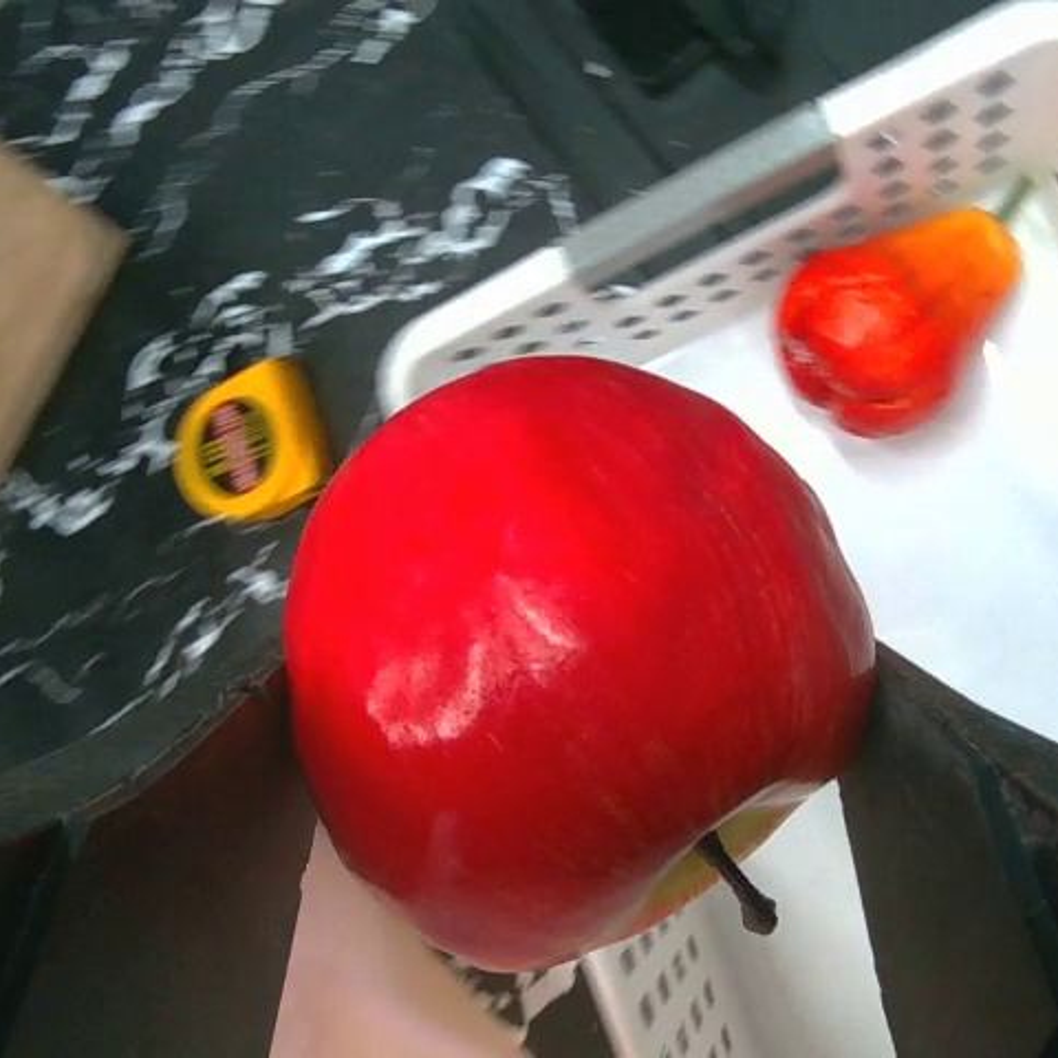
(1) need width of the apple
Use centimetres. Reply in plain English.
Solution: The real width of the apple is roughly 7.1 cm.
